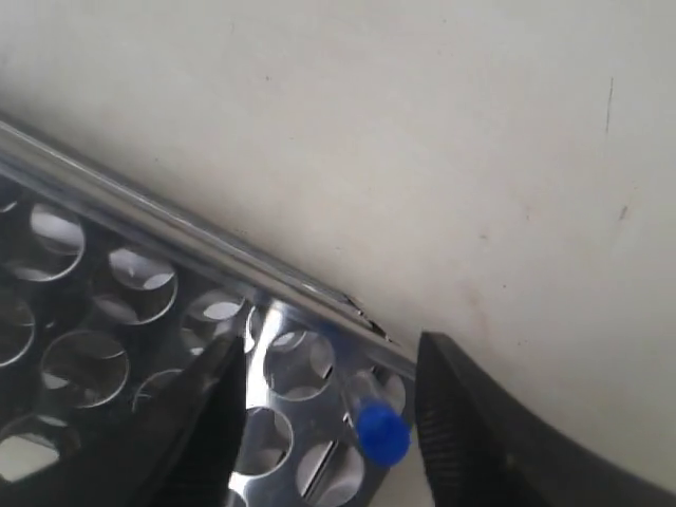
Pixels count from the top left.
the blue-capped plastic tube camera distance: 12.6 centimeters.
